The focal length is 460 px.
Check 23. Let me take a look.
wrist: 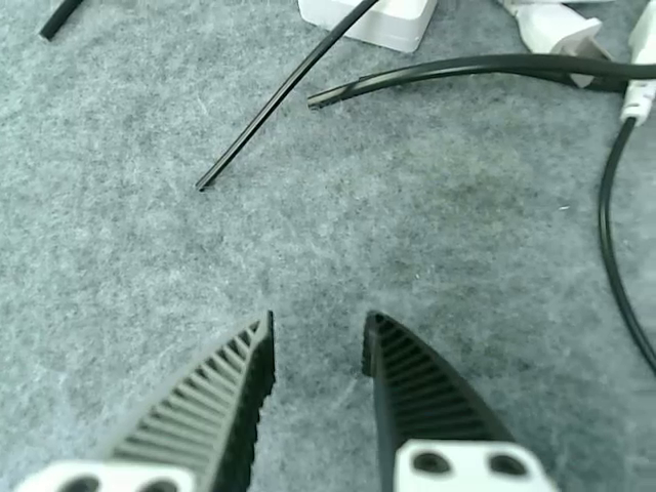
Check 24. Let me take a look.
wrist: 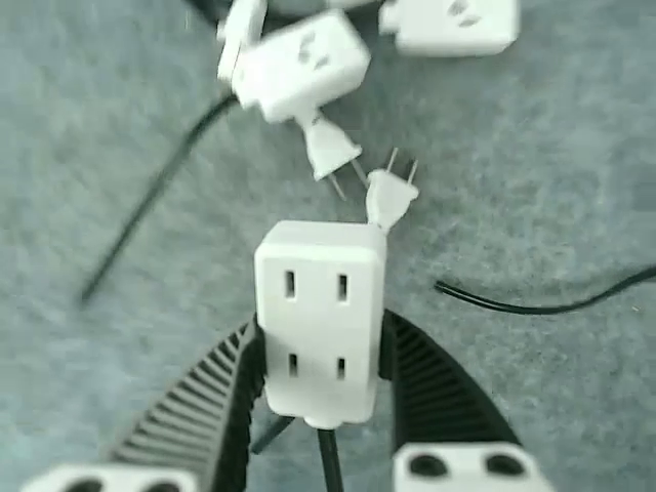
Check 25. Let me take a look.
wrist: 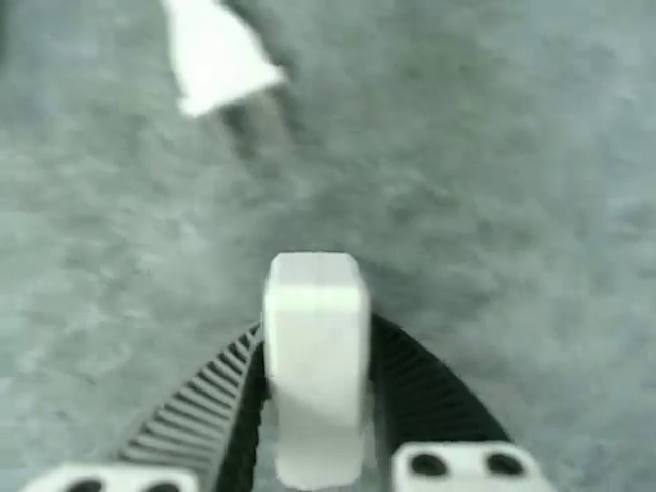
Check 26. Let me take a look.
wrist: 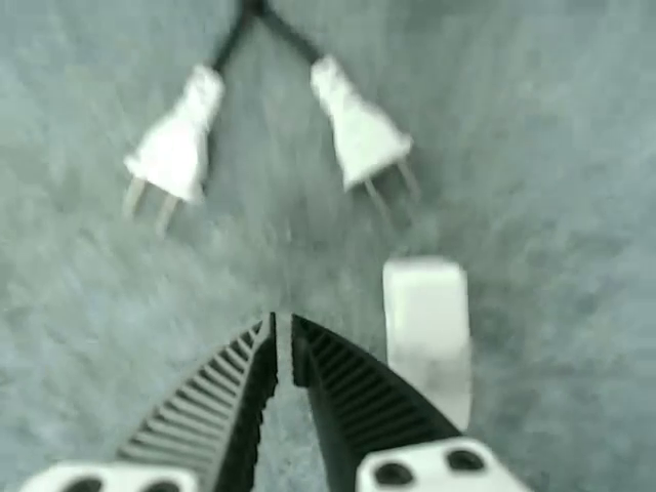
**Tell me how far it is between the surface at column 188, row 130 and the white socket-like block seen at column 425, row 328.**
That's roughly 102 millimeters.

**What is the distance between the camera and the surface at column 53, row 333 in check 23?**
The depth is 163 millimeters.

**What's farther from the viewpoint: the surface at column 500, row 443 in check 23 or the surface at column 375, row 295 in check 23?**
The surface at column 375, row 295 in check 23 is more distant.

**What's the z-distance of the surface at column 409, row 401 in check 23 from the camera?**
Around 91 millimeters.

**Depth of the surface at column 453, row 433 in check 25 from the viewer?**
I'd say 82 millimeters.

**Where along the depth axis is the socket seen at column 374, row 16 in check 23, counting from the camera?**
171 millimeters.

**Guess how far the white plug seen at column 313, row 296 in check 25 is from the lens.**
Its depth is about 99 millimeters.

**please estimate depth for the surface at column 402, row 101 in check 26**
It's 161 millimeters away.

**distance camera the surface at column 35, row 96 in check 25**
Estimated at 114 millimeters.

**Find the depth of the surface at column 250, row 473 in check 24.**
239 millimeters or so.

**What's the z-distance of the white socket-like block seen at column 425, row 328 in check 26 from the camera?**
Estimated at 143 millimeters.

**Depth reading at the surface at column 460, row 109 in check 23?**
The camera is 169 millimeters from the surface at column 460, row 109 in check 23.

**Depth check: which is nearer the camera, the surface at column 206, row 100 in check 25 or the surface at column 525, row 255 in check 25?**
the surface at column 206, row 100 in check 25

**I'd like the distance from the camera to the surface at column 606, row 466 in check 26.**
It's 160 millimeters away.

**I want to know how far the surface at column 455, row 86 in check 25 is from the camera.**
The camera is 124 millimeters from the surface at column 455, row 86 in check 25.

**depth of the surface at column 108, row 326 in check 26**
Around 160 millimeters.

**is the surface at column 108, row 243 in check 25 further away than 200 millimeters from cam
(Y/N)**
N.

